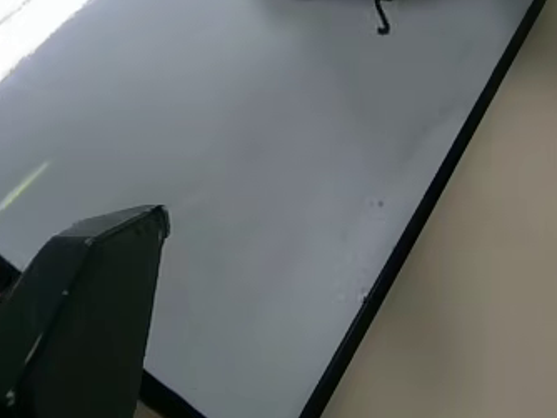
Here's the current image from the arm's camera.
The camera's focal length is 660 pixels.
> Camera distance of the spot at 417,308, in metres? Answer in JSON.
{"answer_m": 0.17}
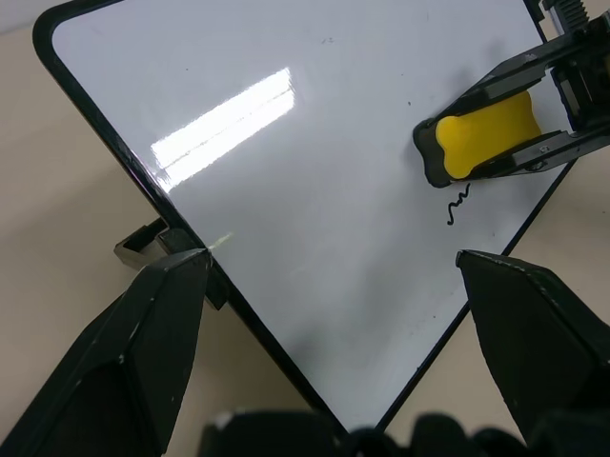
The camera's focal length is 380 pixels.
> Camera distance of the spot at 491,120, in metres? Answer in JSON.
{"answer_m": 0.17}
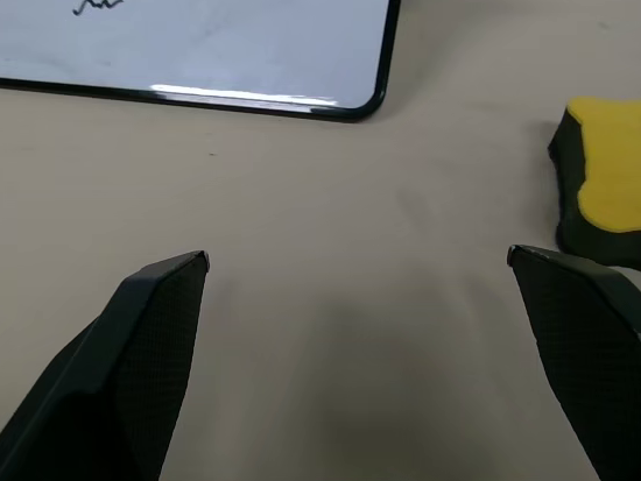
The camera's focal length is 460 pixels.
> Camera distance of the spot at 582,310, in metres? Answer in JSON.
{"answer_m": 0.08}
